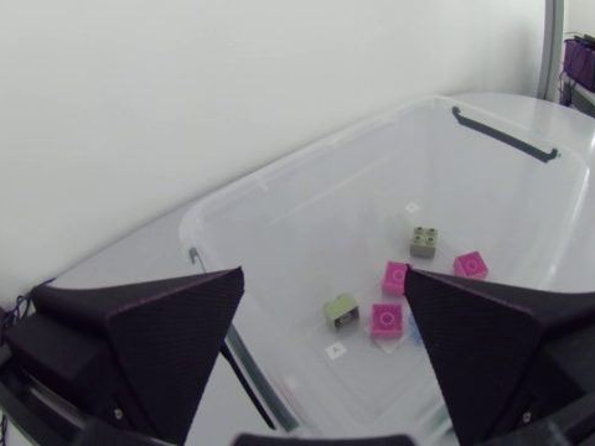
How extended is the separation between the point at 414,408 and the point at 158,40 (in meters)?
0.570

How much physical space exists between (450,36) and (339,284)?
2.398ft

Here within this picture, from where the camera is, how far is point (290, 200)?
227 mm

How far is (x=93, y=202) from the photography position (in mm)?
420

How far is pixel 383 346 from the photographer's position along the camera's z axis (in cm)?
25.8

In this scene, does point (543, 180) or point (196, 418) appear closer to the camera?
point (543, 180)

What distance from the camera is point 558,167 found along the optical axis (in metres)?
0.174

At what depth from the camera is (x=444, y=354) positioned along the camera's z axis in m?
0.070

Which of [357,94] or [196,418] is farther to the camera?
[357,94]

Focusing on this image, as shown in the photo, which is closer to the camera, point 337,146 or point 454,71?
point 337,146

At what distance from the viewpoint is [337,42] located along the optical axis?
18.27 inches

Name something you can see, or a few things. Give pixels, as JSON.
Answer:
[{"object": "clear container", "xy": [309, 161]}]

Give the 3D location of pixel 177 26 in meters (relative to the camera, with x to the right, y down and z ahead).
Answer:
(-0.195, -0.297, 0.329)

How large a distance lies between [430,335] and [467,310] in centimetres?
2.5

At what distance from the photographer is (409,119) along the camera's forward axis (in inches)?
10.07

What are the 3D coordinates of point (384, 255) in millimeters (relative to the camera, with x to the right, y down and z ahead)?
(108, 42, 336)

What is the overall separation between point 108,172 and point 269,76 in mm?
337

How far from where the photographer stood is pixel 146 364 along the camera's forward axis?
0.169 ft
